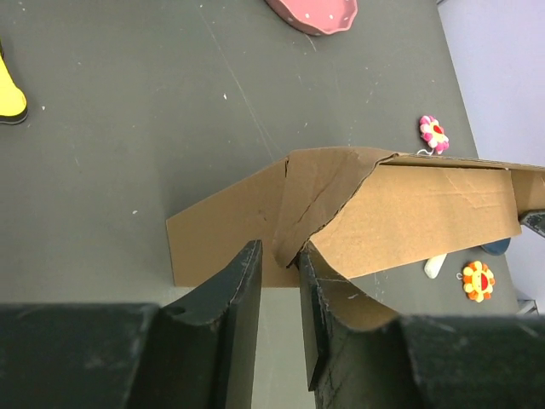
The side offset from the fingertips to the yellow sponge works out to 18.8 cm to the left.
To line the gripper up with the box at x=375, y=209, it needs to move 5.4 cm to the right.
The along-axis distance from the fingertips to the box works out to 3.7 cm.
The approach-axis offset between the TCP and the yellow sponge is 11.7 cm.
